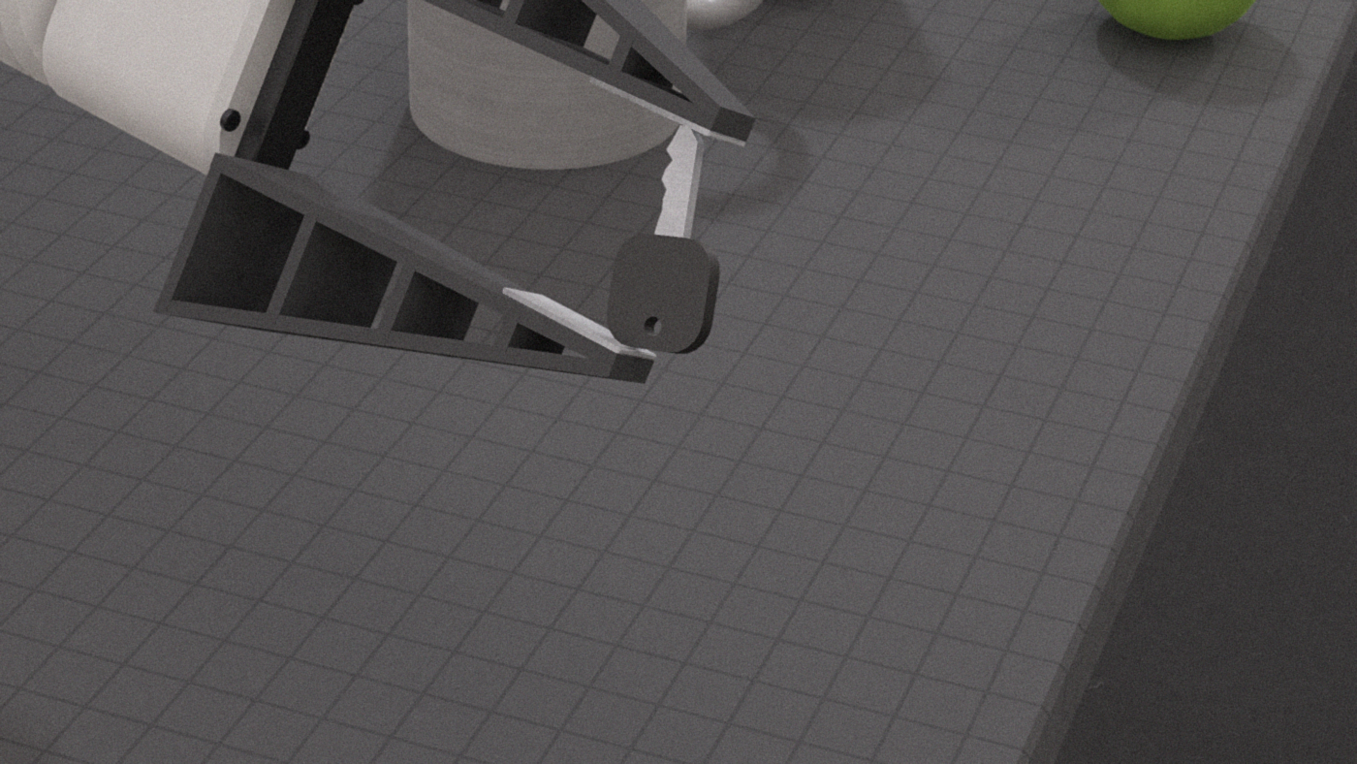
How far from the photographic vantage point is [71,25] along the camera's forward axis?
63.1cm

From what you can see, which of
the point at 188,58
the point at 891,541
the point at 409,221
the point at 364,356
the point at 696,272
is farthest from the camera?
the point at 409,221

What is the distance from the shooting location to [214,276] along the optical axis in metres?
0.61

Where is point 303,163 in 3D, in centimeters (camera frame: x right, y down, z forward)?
(-11.2, -6.5, 85.5)

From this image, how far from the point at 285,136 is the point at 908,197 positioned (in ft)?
0.91

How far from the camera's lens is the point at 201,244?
0.60 meters

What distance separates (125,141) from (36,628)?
0.801 feet

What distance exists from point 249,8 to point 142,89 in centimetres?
3.3

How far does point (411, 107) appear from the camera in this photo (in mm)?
882

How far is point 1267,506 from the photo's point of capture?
230.9cm

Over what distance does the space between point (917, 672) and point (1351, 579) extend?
5.395 ft

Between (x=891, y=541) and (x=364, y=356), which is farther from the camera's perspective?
(x=364, y=356)

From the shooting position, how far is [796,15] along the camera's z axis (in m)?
0.95

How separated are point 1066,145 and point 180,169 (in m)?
0.27

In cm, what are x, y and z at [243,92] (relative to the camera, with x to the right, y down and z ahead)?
(-9.3, -6.2, 60.9)

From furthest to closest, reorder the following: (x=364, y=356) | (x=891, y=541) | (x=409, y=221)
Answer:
1. (x=409, y=221)
2. (x=364, y=356)
3. (x=891, y=541)

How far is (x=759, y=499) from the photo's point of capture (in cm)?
71.0

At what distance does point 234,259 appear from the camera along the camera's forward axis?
614mm

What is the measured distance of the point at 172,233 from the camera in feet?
2.68

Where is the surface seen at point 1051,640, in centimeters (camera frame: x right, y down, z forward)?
(8.7, 6.0, 66.5)

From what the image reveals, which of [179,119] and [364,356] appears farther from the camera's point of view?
[364,356]

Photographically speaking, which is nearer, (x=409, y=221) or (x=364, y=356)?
(x=364, y=356)

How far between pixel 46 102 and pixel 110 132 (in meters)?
0.03
